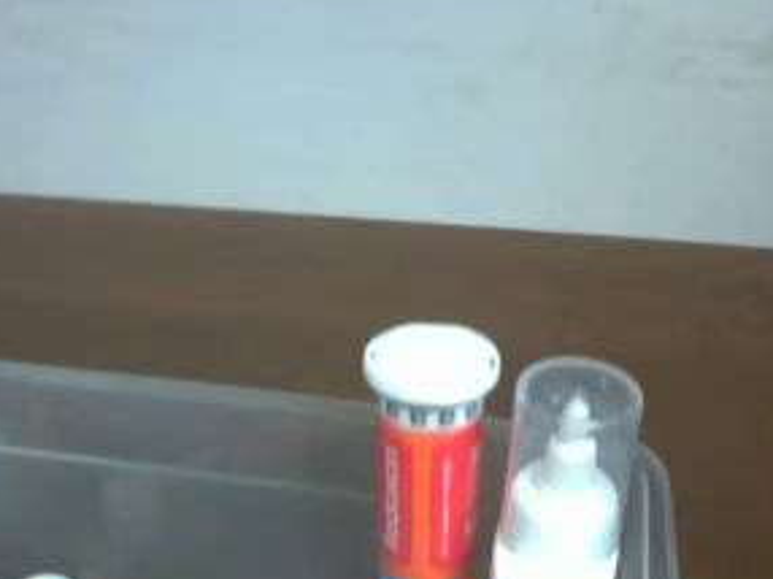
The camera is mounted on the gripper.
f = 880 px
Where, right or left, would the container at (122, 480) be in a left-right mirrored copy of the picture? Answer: right
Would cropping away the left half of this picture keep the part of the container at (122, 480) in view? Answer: no
